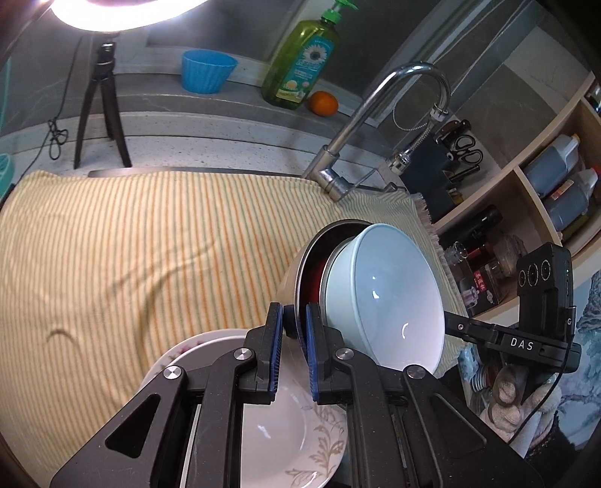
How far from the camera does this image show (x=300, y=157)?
515mm

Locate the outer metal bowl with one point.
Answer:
(296, 263)

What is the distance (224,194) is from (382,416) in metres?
0.318

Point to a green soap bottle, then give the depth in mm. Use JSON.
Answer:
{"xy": [300, 64], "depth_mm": 337}

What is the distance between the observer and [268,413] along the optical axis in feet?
0.606

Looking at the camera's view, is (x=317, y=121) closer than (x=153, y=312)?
No

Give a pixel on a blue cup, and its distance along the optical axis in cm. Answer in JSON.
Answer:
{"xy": [208, 71], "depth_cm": 28.9}

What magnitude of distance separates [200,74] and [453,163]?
668 millimetres

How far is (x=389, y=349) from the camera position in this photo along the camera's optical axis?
5.28 inches

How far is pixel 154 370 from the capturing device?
0.490 ft

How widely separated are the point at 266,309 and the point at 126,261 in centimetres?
16.9

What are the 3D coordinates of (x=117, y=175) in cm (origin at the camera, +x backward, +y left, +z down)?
(-26.4, 27.7, -11.3)

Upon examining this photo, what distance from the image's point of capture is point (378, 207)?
487 millimetres

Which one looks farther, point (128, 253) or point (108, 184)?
point (108, 184)

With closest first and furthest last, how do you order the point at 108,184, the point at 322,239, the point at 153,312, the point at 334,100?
the point at 322,239
the point at 153,312
the point at 108,184
the point at 334,100

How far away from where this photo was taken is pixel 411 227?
0.512 m

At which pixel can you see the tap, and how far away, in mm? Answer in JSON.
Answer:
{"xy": [355, 125], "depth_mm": 325}

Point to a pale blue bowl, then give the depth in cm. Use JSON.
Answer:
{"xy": [387, 297], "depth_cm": 15.4}

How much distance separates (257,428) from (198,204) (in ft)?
0.897

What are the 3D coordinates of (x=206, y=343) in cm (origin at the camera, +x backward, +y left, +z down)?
(-16.0, 7.0, 7.4)

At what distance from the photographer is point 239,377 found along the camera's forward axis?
71 mm

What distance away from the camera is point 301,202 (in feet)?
1.238

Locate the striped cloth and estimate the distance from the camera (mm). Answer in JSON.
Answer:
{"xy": [157, 240], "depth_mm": 230}
